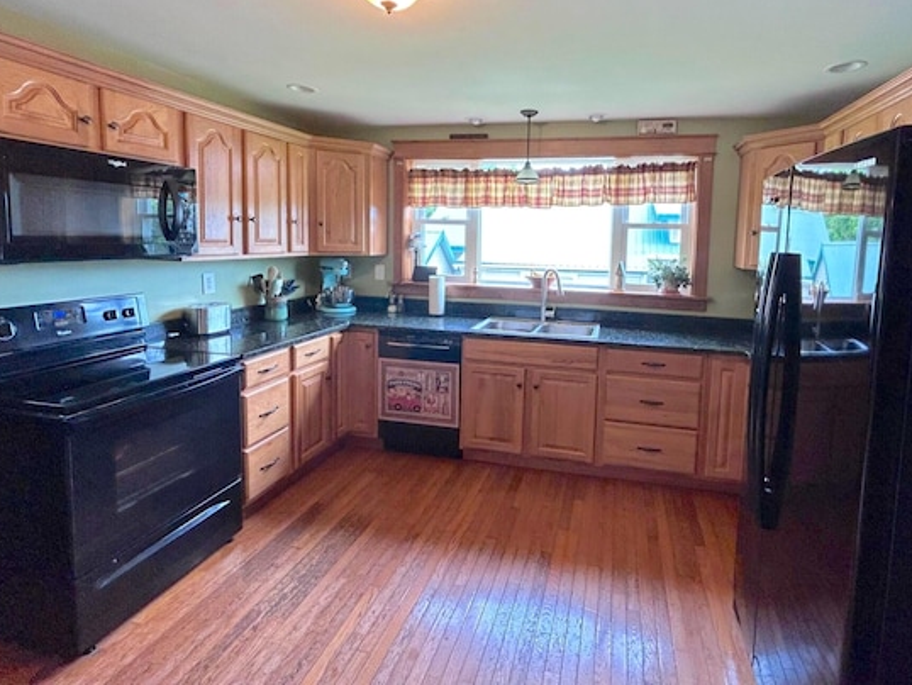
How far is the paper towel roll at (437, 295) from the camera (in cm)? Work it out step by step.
Opposite edges: (437, 274), (436, 316)
Real span ≈ 30.7 cm
Span in the image = √((437 - 436)² + (316 - 274)²) = 42 px
Focal length ≈ 490 px
Depth = focal length × real span / span in the image = 490 × 30.7 / 42 = 358.2 cm
